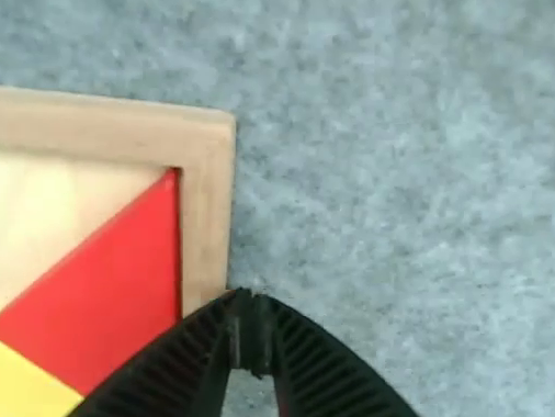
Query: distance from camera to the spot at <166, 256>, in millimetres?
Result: 123 millimetres
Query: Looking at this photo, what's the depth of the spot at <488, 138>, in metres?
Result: 0.111 metres
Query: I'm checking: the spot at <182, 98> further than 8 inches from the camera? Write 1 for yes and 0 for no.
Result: 0
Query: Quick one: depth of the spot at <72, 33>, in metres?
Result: 0.104 metres
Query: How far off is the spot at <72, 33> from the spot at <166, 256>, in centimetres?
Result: 5.4 centimetres
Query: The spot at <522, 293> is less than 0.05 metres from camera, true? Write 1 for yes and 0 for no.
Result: 0
